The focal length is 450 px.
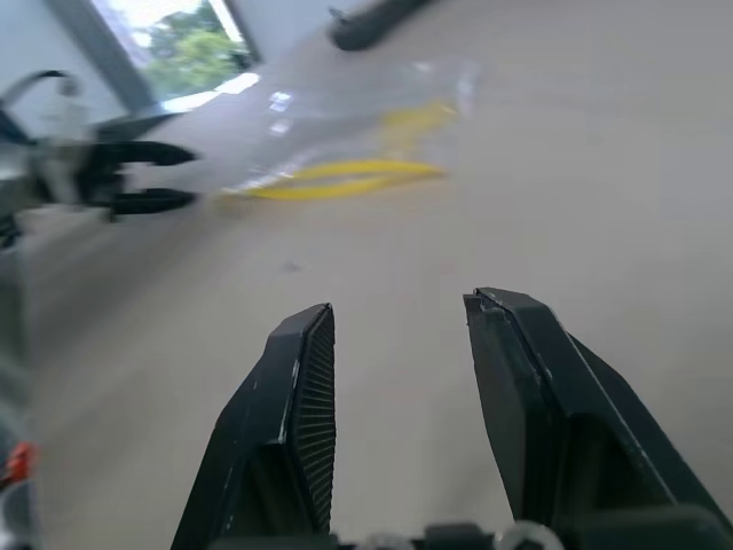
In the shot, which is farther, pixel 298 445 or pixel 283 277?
pixel 283 277

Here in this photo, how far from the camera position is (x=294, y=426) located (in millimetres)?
63

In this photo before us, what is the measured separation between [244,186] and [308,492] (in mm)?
331

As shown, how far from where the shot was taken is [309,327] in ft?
0.267

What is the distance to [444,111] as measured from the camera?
0.308m

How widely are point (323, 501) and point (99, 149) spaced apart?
0.420 m

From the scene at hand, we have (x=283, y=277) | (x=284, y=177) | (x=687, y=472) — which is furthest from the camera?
(x=284, y=177)

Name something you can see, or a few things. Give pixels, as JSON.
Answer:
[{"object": "bag", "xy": [354, 125]}]

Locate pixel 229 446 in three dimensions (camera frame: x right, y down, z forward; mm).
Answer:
(-18, 23, 61)

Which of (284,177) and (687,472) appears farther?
(284,177)

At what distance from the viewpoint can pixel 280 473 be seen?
6.2cm

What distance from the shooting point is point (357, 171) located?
0.301m

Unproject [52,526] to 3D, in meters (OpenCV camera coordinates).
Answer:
(-0.129, 0.104, 0.187)

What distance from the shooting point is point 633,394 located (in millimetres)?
62

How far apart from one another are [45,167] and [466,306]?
42.2 centimetres

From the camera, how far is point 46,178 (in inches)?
15.17

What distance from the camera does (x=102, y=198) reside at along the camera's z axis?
41.0cm
